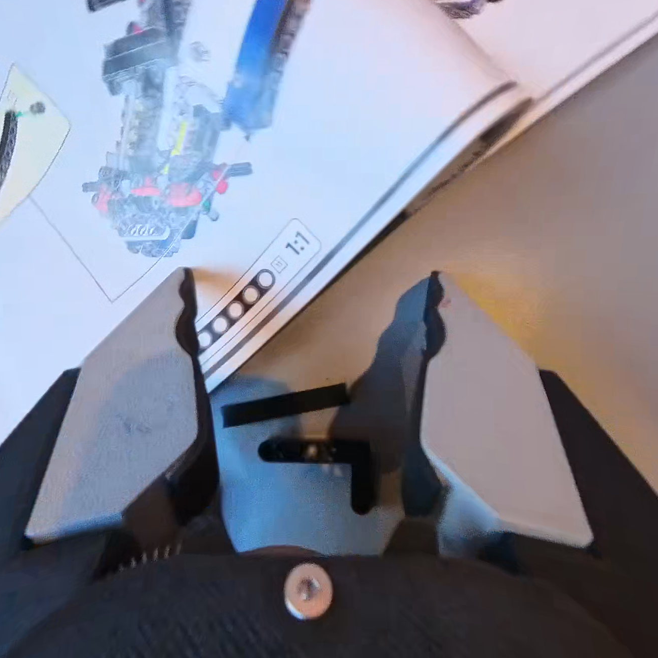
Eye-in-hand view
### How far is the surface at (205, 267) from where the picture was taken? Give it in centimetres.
roughly 14.1 centimetres

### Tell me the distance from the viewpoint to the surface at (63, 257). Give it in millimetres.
roughly 151 millimetres

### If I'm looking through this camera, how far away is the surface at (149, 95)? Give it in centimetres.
roughly 13.8 centimetres

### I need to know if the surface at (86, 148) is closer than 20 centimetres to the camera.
yes

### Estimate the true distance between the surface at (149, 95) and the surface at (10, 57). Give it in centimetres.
roughly 6.8 centimetres

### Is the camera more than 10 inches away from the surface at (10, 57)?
no

